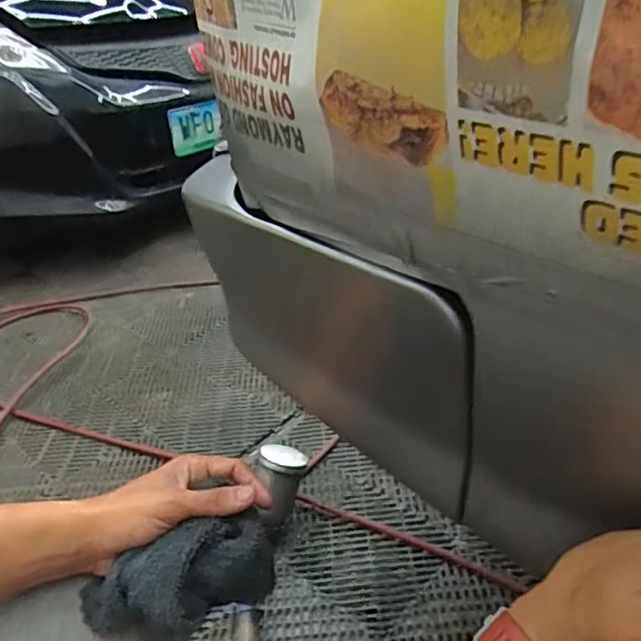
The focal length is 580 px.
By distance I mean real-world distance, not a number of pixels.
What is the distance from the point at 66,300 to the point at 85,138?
473 mm

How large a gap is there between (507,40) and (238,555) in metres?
0.38

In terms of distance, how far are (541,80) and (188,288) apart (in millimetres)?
1580

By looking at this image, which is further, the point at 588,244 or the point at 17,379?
the point at 17,379

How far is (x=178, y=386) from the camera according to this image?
134.0cm

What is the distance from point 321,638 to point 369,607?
84 millimetres

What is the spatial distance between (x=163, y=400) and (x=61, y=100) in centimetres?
93.7

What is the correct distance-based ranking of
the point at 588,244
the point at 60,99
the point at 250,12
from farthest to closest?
the point at 60,99
the point at 250,12
the point at 588,244

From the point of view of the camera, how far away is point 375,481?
3.395 ft

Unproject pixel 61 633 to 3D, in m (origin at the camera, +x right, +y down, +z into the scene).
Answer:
(-0.195, 0.236, 0.435)

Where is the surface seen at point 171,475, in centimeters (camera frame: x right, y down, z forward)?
(-12.3, 12.8, 47.8)

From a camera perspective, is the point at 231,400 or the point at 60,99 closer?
the point at 231,400

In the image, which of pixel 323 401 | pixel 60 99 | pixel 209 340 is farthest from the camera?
pixel 60 99

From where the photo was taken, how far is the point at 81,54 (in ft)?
5.28

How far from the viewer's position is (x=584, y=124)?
0.569 feet

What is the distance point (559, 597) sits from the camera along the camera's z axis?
0.26 m

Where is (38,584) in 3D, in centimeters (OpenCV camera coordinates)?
(-21.7, 20.4, 44.6)

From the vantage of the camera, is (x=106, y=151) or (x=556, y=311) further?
(x=106, y=151)

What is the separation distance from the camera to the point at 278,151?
1.018 ft

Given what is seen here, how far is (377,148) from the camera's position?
251mm

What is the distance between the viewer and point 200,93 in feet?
5.82

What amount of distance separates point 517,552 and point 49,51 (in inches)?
68.26

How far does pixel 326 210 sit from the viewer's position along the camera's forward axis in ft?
0.99
